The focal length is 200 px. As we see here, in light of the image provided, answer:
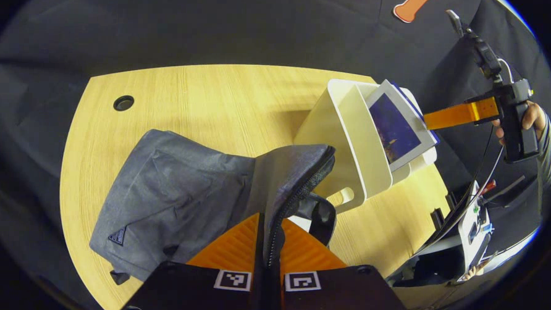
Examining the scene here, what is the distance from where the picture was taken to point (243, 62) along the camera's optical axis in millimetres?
539

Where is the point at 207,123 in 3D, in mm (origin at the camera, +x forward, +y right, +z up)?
(421, -154, 80)

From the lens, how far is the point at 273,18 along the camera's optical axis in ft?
1.30

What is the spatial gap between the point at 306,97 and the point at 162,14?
1.560 ft

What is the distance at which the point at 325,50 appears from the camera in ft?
1.87

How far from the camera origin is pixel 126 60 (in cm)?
36.1

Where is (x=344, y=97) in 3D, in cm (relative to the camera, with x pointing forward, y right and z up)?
(39.4, 15.3, 13.8)

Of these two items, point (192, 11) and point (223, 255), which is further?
point (192, 11)

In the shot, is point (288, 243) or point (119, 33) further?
point (119, 33)

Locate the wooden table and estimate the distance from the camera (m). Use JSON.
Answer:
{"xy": [217, 94], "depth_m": 0.470}

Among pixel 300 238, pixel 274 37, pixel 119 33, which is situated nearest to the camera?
pixel 300 238

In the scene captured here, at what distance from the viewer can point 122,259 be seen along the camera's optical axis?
206 mm

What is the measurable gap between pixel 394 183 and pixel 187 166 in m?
0.44

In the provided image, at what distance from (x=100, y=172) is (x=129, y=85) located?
0.937 feet

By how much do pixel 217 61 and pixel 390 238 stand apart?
2.452 ft

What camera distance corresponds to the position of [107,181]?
0.28 meters

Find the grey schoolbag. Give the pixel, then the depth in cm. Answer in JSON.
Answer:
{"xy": [192, 196], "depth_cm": 30.7}

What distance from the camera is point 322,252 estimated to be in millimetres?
95

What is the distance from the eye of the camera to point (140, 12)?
9.37 inches
